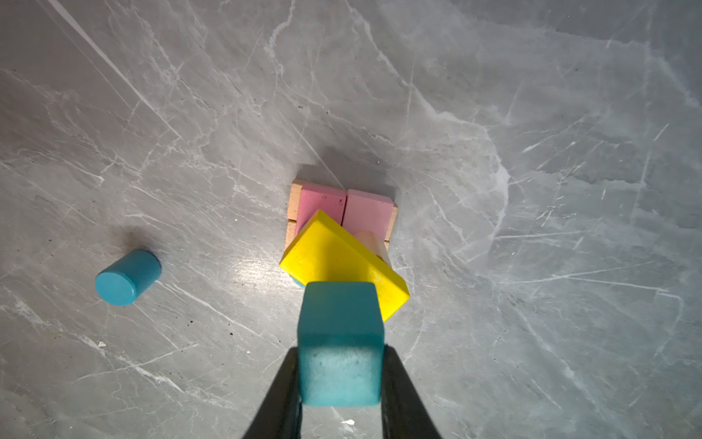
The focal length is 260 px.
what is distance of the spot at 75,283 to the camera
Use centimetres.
21.0
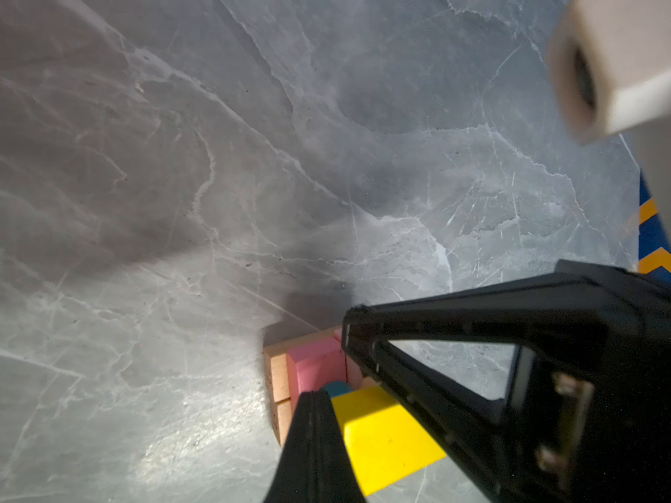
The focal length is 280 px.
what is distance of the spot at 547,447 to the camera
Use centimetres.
8.2
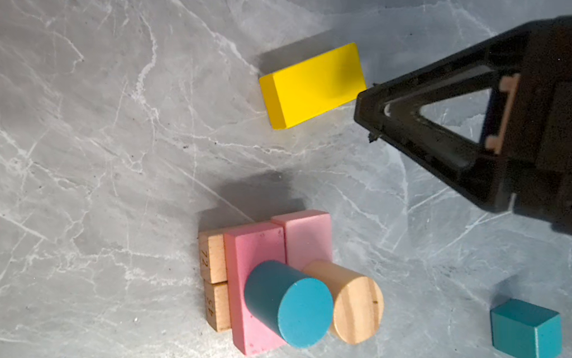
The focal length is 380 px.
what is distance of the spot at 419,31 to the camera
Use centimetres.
29.6
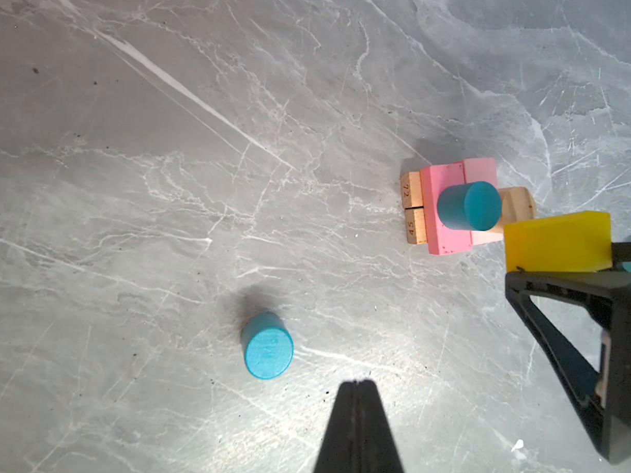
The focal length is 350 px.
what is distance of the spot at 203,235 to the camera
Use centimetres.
23.2
